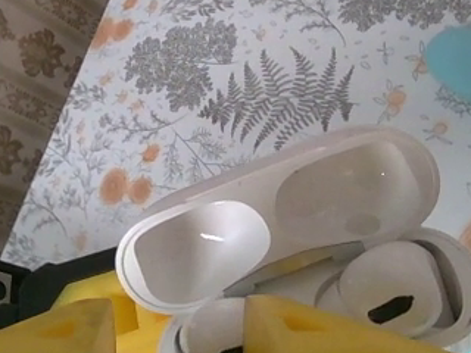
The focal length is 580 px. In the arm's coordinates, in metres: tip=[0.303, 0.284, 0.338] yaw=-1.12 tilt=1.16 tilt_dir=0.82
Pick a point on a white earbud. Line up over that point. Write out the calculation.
White earbud: at (392, 289)
Spot straight below the gripper: (207, 330)
Error right in the picture ~ 0.029 m
Error up in the picture ~ 0.004 m
Picture right, in the arm's axes = (cos(yaw), sin(yaw)) = (cos(-1.12), sin(-1.12)) = (0.436, -0.900)
Picture up, in the arm's axes = (-sin(yaw), cos(yaw)) = (0.900, 0.436)
Move = error right * picture right + error up * picture up = 0.029 * (0.436, -0.900) + 0.004 * (0.900, 0.436) = (0.016, -0.024) m
Target = tip + move = (0.303, 0.284) + (0.016, -0.024) = (0.319, 0.260) m
Length of the move = sqrt(0.016**2 + (-0.024)**2) = 0.029 m
Already lined up (within 0.02 m)? 0.029 >= 0.02, so no
